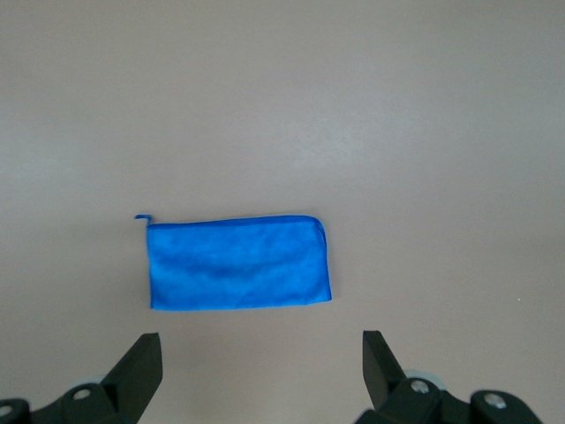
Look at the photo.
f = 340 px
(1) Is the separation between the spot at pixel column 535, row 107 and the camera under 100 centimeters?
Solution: Yes.
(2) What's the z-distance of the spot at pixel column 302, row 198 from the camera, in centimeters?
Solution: Approx. 56.4 centimeters.
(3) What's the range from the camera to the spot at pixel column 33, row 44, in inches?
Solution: Approx. 20.9 inches.
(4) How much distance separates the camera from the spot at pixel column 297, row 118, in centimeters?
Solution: Approx. 54.7 centimeters.
